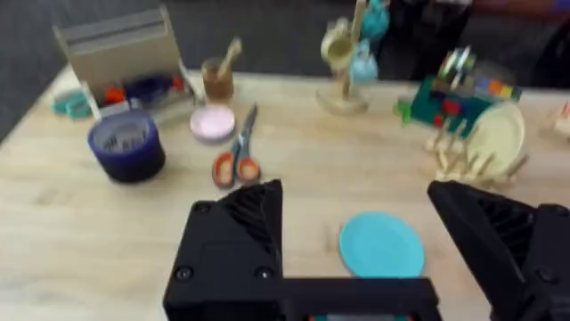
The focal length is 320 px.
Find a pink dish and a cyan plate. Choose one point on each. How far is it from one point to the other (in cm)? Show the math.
Pink dish: at (212, 122), depth ≈ 59.8 cm
Cyan plate: at (381, 244), depth ≈ 45.3 cm
Difference in the image plane ≈ 32.7 cm
Depth difference = 59.8 - 45.3 = 14.5 cm
Straight-line distance = √(difference in the image plane² + depth difference²) = √(32.7² + 14.5²) = 35.8 cm
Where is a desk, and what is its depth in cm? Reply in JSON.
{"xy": [72, 233], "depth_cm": 45.7}
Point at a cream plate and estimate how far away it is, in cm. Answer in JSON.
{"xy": [497, 135], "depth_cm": 49.9}
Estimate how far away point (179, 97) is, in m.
0.603
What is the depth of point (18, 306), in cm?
39.4
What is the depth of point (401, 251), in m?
0.446
